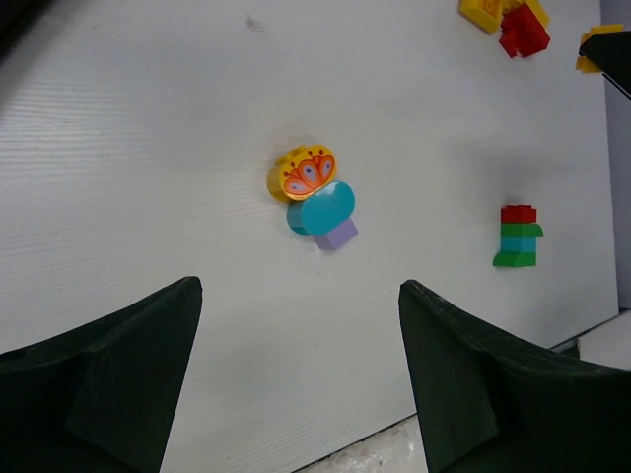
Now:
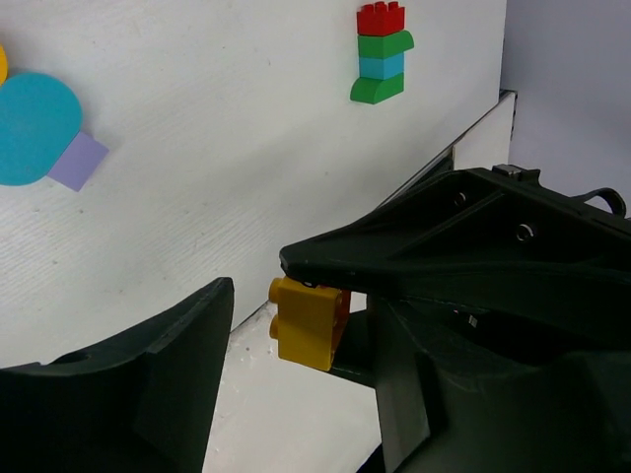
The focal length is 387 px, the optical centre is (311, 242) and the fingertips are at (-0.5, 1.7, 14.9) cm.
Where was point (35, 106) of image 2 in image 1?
[338, 200]
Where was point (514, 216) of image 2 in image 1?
out of view
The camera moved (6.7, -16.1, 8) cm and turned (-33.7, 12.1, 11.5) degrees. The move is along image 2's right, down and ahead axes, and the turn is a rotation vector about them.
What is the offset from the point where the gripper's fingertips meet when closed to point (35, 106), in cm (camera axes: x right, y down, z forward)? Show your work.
Match in image 1: (338, 200)
Lens distortion: small
Without the rotation = (338, 200) rotated by (33.7, -12.1, -11.5) degrees = (209, -80)
Parallax in y = -80 - 106 = -186 px
Pixels from centre = -80 - 242 = -322 px
Depth = (focal length * move down - pixels from centre * move ahead) / parallax = (387 * (-16.1) - (-322) * 8) / (-186) = (-6230.7 - (-2576)) / (-186) = -3654.7 / (-186) = 19.6 cm
Right of the camera: about -14.2 cm
Down from the camera: about -7.0 cm
From the fingertips = (right, down, depth) - fingertips = (-14.2, -7.0, 19.6) - (-0.5, 1.7, 14.9) = (-13.7, -8.7, 4.7) cm
Would closing now pinch that exact spot? no
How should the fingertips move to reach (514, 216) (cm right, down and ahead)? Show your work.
Match in image 1: out of view, so can't triangulate
Depth: about 13.0 cm
Right of the camera = (x - centre x) * depth / focal length = (514 - 311) * 13.0 / 387 = 6.8 cm
Down from the camera = (y - centre y) * depth / focal length = (216 - 242) * 13.0 / 387 = -0.9 cm
From the fingertips = (right, down, depth) - fingertips = (6.8, -0.9, 13.0) - (-0.5, 1.7, 14.9) = (7.3, -2.6, -1.9) cm
Would closing now pinch that exact spot? no
